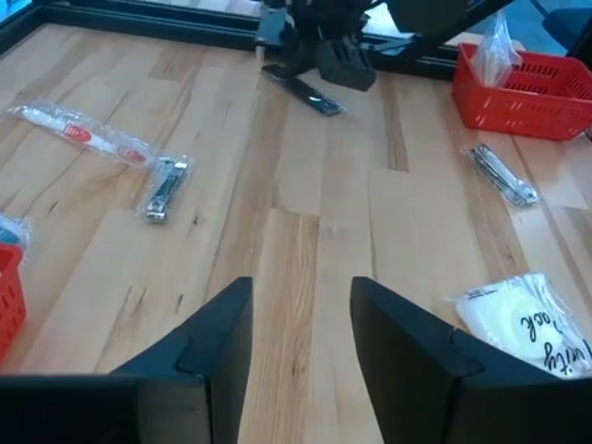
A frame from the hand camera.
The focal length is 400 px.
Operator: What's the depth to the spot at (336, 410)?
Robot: 24.0 cm from the camera.
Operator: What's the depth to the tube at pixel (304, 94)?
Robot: 48.0 cm from the camera.
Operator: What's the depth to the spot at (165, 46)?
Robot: 53.0 cm from the camera.
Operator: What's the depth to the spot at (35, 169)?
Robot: 34.1 cm from the camera.
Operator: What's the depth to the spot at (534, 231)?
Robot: 37.5 cm from the camera.
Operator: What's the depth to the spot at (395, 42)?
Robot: 56.6 cm from the camera.
